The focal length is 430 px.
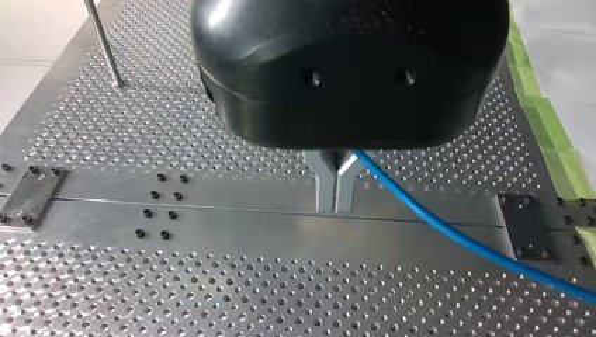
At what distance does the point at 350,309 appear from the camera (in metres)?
0.461

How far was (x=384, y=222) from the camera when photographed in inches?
21.14

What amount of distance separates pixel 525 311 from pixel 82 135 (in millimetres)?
621

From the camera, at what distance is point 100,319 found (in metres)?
0.450

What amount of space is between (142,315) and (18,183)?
0.877ft

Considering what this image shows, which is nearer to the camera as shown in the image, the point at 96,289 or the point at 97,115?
the point at 96,289

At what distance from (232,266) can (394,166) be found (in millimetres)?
263

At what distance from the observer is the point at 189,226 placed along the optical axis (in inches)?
20.74

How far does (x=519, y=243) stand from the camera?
514 mm

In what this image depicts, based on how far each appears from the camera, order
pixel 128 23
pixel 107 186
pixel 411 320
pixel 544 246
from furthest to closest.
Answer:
pixel 128 23, pixel 107 186, pixel 544 246, pixel 411 320

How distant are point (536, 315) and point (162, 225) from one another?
43.9cm

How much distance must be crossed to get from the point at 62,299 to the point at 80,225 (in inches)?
3.86

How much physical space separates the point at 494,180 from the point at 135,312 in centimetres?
47.9

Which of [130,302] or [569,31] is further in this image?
[569,31]

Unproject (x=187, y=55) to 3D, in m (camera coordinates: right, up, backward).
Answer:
(-0.206, 0.226, -0.765)

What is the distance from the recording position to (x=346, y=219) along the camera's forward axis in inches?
21.18

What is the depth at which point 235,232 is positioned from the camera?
52.3 centimetres

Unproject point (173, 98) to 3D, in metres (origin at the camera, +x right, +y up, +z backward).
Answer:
(-0.207, 0.133, -0.684)

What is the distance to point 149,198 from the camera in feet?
1.816

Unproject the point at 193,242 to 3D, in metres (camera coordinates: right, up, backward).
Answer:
(-0.131, -0.072, -0.512)

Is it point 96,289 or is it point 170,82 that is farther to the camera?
point 170,82

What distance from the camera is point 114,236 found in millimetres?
515

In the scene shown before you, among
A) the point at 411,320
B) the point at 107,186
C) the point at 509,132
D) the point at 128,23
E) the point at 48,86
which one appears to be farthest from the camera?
the point at 128,23
